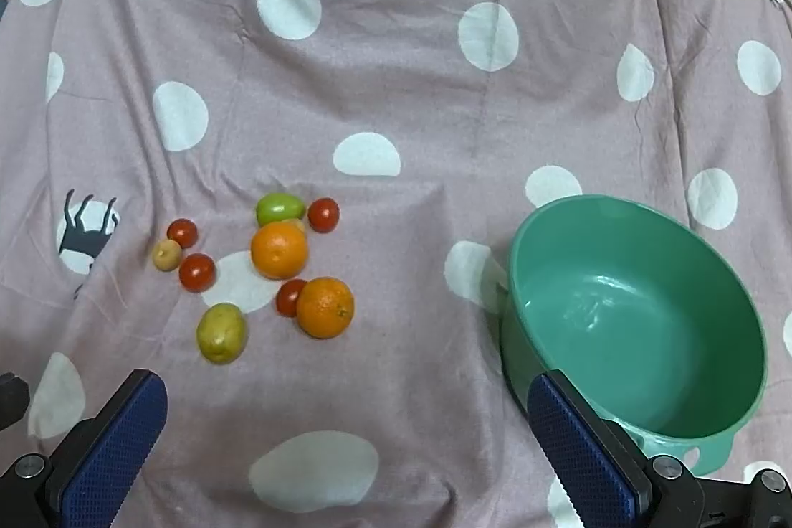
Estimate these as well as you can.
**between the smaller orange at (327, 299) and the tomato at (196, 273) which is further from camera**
the tomato

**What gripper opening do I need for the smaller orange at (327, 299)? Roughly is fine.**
approx. 0.04 m

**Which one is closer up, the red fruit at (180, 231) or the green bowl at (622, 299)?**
the green bowl

